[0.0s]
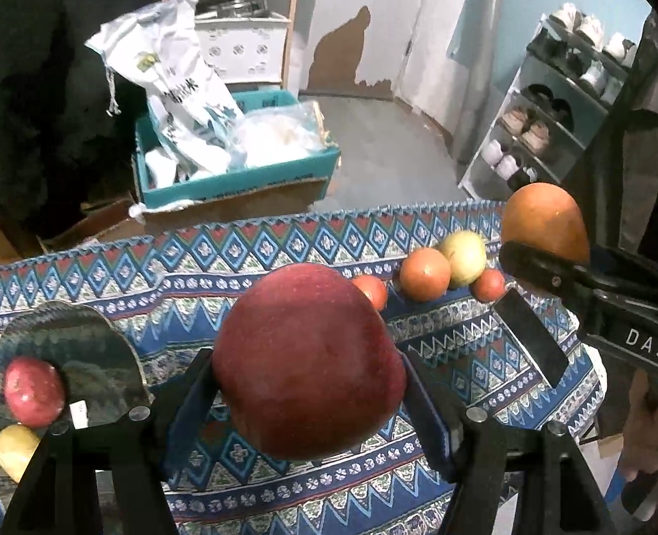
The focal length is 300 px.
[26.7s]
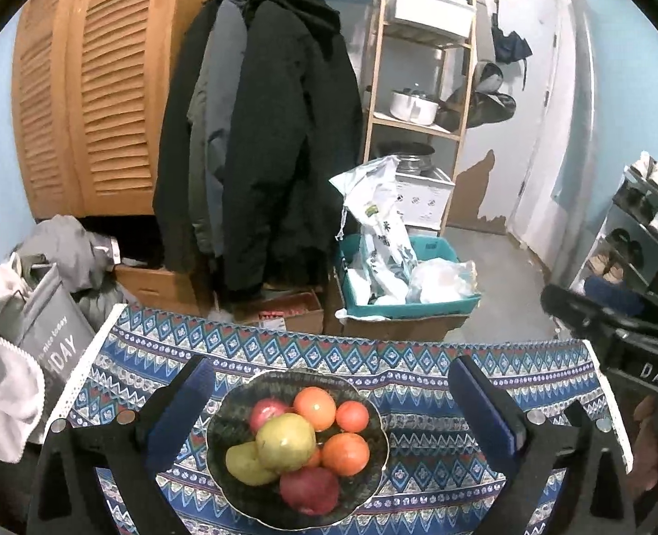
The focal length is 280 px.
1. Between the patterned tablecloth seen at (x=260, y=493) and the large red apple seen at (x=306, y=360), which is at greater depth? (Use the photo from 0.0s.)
The patterned tablecloth.
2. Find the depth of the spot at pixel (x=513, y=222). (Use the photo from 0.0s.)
About 13.9 centimeters.
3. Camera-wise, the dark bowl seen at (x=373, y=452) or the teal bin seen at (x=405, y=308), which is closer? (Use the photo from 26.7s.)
The dark bowl.
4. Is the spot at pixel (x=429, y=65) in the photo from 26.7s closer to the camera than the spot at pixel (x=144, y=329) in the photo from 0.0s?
Nope.
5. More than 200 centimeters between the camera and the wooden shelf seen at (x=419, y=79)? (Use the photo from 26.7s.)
Nope.
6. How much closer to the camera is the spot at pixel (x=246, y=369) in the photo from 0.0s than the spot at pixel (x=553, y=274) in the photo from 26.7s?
120.7 centimeters.
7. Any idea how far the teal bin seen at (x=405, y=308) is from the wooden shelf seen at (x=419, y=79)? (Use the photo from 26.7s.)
About 86.1 centimeters.
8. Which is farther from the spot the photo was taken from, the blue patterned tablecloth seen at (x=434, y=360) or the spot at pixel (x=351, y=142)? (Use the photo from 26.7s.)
The spot at pixel (x=351, y=142).
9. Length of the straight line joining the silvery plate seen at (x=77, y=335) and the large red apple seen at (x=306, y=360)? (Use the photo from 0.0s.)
About 31.0 centimeters.
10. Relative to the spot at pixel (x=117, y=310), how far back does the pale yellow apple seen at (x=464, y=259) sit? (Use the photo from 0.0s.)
About 8.9 centimeters.
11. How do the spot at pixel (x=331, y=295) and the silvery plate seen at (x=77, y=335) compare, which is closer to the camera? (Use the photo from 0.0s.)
The spot at pixel (x=331, y=295).
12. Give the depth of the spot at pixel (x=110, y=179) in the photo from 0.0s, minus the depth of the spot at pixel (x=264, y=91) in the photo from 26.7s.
12.5 centimeters.
